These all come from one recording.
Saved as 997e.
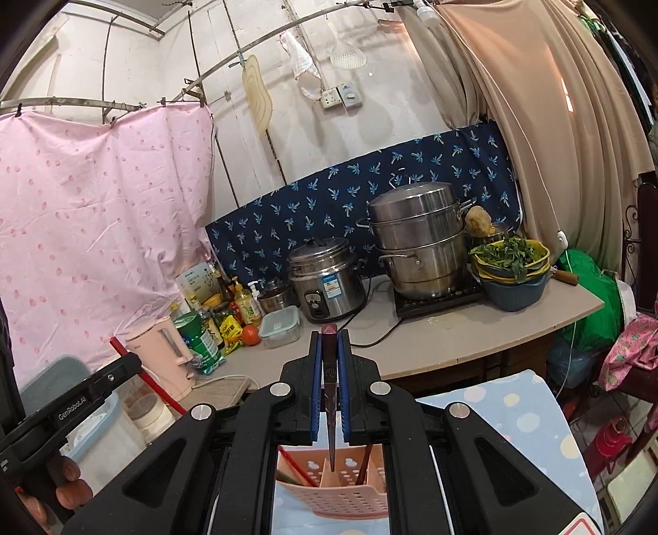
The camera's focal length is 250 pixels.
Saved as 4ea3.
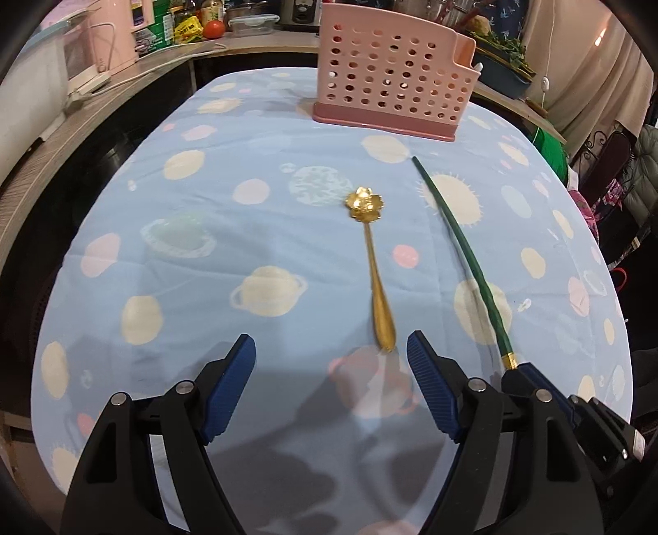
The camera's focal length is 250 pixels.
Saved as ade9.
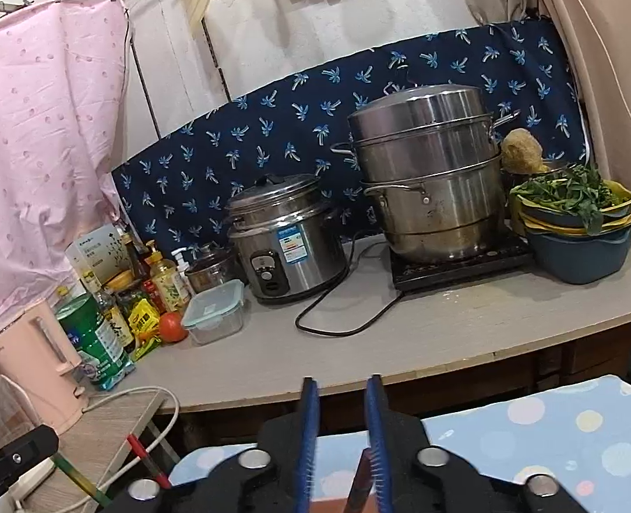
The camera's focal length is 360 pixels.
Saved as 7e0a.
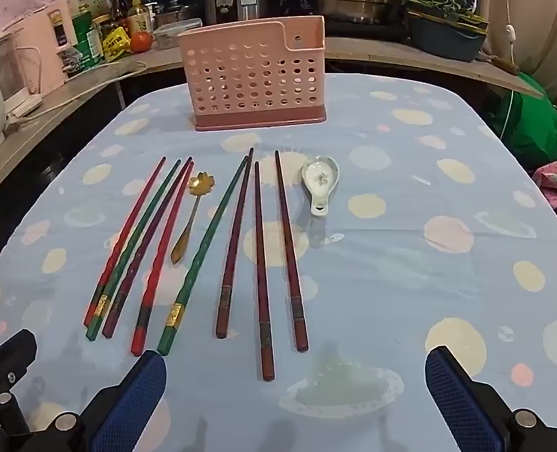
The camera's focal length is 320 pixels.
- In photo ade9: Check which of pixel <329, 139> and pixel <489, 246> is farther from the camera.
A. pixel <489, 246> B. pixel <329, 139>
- B
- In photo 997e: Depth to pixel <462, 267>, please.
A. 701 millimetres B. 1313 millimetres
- A
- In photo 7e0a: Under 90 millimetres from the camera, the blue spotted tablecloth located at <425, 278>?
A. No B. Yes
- A
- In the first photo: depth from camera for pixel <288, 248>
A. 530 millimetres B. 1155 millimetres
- B
